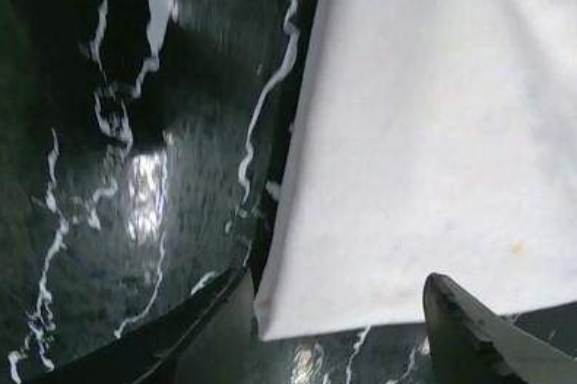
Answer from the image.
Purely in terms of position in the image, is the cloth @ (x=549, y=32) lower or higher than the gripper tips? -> higher
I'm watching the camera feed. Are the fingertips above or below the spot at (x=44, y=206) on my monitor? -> below
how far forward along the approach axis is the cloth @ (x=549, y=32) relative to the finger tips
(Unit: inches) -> 4.5 inches
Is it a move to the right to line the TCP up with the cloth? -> yes
